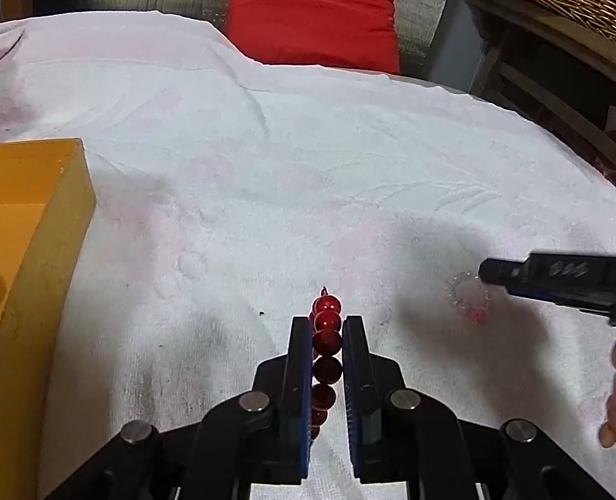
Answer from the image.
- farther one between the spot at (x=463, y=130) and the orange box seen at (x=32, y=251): the spot at (x=463, y=130)
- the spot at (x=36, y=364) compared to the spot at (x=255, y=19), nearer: the spot at (x=36, y=364)
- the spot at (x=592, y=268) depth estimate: 149 mm
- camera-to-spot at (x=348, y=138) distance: 430 mm
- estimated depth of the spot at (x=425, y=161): 422 mm
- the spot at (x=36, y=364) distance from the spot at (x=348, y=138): 386 mm
